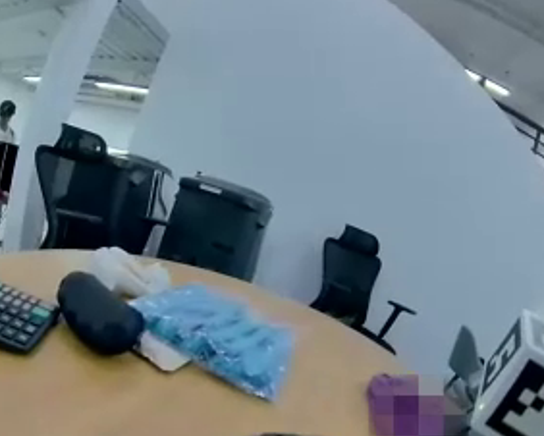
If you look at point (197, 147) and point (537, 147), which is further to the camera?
point (537, 147)

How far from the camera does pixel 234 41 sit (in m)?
2.488

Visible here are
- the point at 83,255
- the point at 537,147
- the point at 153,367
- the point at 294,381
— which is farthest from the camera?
the point at 537,147

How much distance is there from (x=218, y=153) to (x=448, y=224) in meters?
1.916

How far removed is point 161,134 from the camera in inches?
99.47

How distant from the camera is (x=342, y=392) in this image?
0.394 meters

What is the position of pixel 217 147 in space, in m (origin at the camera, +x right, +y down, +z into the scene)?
(-0.445, -0.583, 2.416)

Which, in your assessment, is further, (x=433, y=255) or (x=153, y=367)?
(x=433, y=255)

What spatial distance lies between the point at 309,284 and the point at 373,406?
1849mm

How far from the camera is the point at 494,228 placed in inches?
80.93

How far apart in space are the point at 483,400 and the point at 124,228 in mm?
1996

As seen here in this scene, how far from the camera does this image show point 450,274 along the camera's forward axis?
207.5cm

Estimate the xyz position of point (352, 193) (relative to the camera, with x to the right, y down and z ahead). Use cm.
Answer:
(60.9, -19.7, 222.7)

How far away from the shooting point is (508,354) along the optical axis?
144 mm

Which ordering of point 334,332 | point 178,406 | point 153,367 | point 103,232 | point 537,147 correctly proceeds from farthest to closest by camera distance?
1. point 537,147
2. point 103,232
3. point 334,332
4. point 153,367
5. point 178,406

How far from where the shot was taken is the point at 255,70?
242.7 cm

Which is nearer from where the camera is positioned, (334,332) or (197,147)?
(334,332)

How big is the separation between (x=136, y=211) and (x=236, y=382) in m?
1.796

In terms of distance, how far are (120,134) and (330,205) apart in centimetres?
347.9

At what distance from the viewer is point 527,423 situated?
0.355 feet

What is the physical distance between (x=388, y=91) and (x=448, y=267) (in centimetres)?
148.1

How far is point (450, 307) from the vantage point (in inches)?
80.74

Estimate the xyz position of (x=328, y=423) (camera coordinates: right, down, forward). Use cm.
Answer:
(7.3, 25.8, 30.4)
